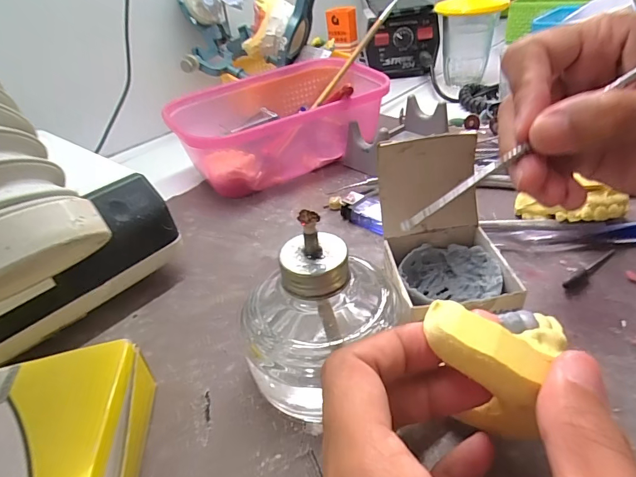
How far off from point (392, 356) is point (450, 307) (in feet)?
0.08

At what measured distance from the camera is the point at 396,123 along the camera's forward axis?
47.2 centimetres

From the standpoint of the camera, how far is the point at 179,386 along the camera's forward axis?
202 mm

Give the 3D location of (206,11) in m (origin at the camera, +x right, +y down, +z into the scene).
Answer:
(-0.123, -0.250, 0.448)

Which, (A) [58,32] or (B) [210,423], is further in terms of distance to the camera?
(A) [58,32]

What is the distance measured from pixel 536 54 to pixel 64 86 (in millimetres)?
647

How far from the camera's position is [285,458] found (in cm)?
16.7

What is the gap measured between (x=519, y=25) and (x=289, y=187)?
59.2 cm

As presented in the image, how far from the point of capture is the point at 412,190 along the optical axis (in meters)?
0.22

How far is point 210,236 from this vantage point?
0.30 metres

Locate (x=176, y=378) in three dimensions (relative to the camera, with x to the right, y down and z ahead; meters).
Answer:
(-0.072, 0.071, 0.205)

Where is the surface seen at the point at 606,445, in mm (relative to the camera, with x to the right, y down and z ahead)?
(68, 49, 95)

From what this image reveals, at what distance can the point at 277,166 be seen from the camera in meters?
0.36

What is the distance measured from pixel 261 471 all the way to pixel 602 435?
0.402 feet

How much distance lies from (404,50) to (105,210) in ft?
1.62

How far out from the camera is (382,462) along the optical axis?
9.3cm

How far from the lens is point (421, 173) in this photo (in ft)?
0.70

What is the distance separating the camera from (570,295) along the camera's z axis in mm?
224

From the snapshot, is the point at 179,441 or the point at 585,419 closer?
the point at 585,419

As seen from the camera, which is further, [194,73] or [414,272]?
[194,73]

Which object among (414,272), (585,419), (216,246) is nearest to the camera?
(585,419)

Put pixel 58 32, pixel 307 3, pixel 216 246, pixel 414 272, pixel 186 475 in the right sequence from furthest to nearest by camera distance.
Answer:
1. pixel 58 32
2. pixel 307 3
3. pixel 216 246
4. pixel 414 272
5. pixel 186 475

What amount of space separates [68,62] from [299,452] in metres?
0.62
